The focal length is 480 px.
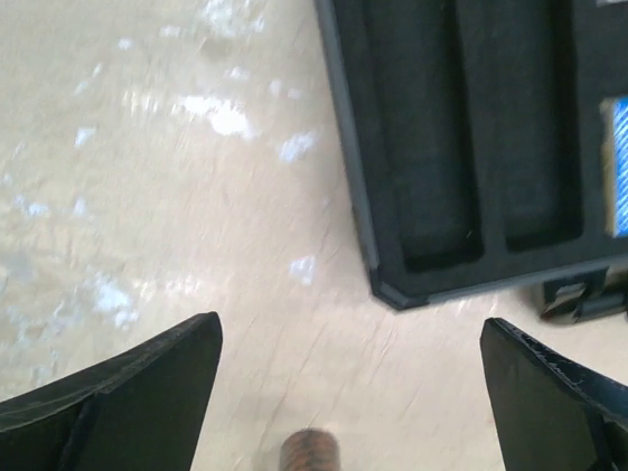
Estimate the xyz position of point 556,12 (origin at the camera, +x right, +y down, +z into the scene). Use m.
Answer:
(0.112, -0.103, 0.211)

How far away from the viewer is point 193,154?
269 millimetres

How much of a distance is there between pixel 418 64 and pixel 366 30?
3.5 centimetres

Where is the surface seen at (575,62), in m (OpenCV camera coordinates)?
(0.118, -0.079, 0.205)

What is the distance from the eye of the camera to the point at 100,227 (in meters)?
0.279

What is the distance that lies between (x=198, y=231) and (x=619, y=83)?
0.227 meters

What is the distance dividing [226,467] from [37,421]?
280mm

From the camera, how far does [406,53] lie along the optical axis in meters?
0.225

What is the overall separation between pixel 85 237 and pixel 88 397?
0.700 ft

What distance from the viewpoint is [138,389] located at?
9.9cm

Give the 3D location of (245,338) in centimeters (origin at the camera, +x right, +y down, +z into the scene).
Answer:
(-4.0, 6.2, 29.9)

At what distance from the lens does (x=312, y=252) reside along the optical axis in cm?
28.5

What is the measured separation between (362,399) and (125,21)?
25.3 cm

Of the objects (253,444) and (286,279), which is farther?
(253,444)

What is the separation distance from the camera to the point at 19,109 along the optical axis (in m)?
0.262

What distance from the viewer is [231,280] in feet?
0.946

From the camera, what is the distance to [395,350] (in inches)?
11.94

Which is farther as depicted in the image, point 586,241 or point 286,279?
point 286,279

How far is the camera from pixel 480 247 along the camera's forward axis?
23.2cm

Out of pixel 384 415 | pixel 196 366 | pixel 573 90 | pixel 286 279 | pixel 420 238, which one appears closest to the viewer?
pixel 196 366

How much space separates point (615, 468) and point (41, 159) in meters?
0.284

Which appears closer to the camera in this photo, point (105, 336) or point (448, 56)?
point (448, 56)

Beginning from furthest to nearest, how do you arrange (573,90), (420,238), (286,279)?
1. (286,279)
2. (420,238)
3. (573,90)
